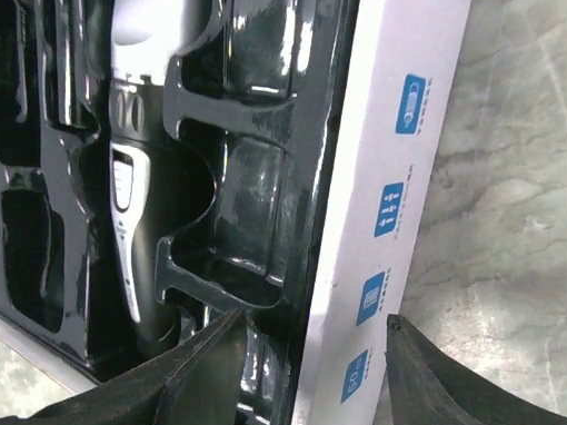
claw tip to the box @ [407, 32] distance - 8 cm
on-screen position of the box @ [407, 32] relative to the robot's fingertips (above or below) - above
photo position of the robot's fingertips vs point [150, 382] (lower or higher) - higher
